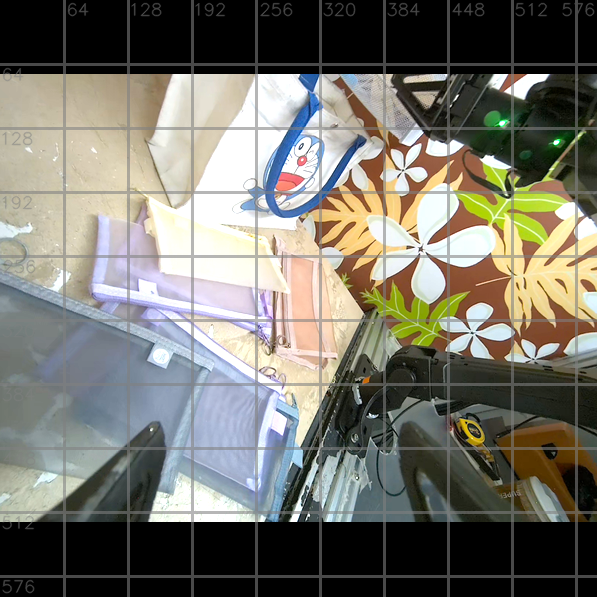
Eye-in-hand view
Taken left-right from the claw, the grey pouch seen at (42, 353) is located 20.4 cm to the left.
